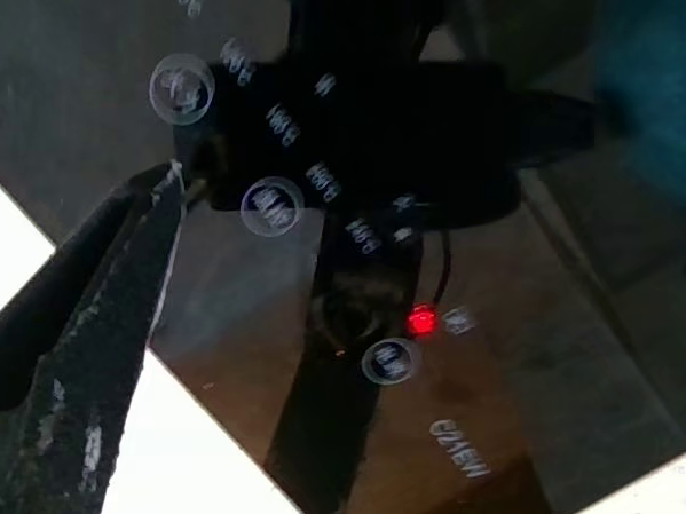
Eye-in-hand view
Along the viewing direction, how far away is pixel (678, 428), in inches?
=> Approximately 7.5 inches
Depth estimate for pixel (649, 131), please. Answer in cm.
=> Approximately 15.8 centimetres
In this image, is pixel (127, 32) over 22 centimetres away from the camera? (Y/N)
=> N
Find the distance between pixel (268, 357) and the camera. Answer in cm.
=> Approximately 17.5 centimetres
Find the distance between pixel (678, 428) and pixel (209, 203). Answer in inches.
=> Approximately 5.2 inches
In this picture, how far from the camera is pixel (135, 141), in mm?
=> Approximately 152 millimetres
